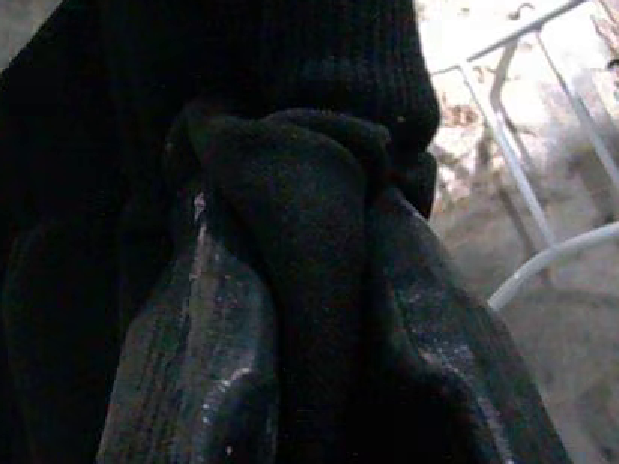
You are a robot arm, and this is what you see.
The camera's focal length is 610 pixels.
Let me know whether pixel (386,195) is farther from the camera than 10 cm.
No.
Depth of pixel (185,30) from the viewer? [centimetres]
That's 9.7 cm.
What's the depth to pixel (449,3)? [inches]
About 44.4 in.
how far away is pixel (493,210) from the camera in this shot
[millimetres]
I'd estimate 1053 mm.
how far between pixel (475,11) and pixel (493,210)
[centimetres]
Straight line: 39.8 cm.
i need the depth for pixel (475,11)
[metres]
The depth is 1.152 m.
